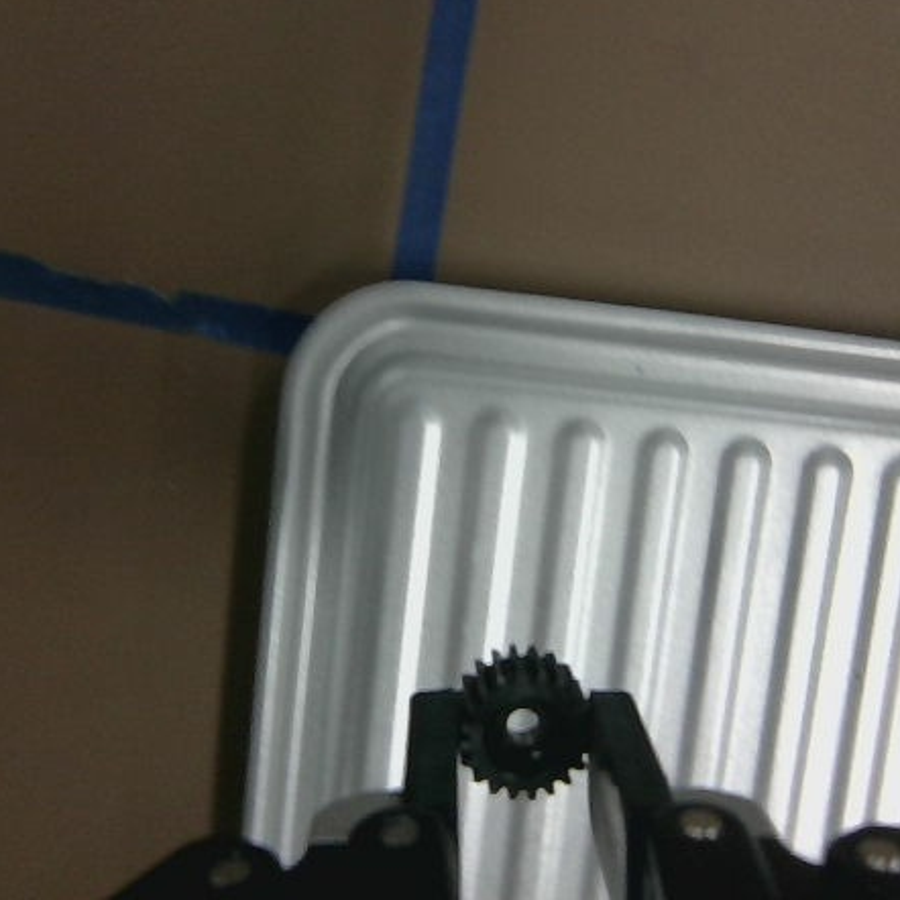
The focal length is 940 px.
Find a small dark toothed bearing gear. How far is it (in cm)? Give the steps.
Position in the image: (526, 707)
Endpoints: (522, 793), (527, 652)
Span in pixels = sqrt((527 - 522)^2 + (793 - 652)^2) = 141 px
Physical span ≈ 2.2 cm
Distance = focal length * physical span / span in pixels = 940 * 2.2 / 141 = 14.7 cm
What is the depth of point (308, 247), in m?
0.21
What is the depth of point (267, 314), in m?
0.22
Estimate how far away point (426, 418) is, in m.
0.22
